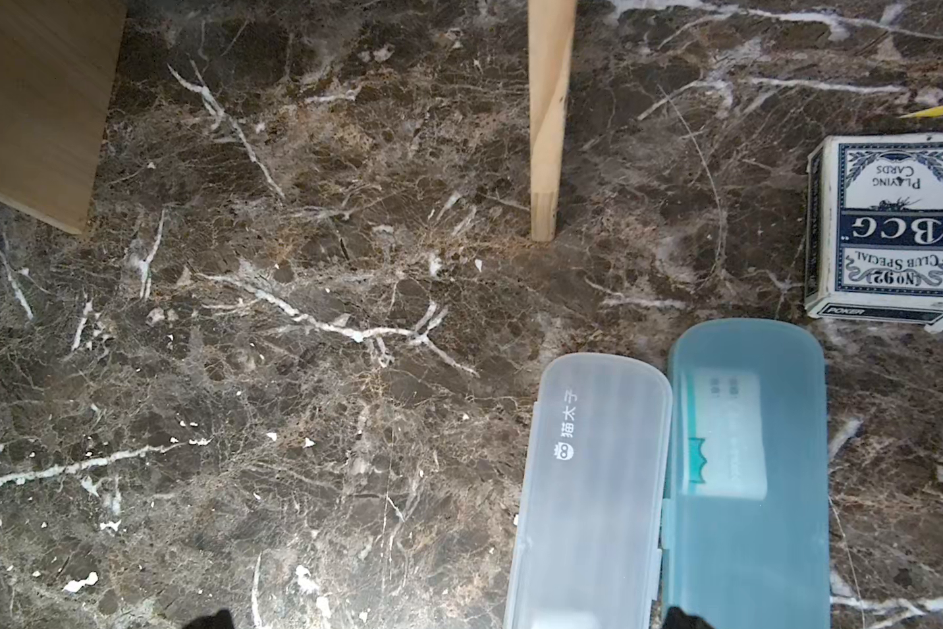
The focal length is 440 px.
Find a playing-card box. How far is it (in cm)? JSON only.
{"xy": [889, 232], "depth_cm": 23.7}
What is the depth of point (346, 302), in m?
0.318
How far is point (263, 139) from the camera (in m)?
0.351
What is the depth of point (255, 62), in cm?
36.2
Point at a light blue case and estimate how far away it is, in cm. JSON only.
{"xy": [752, 480], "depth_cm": 23.8}
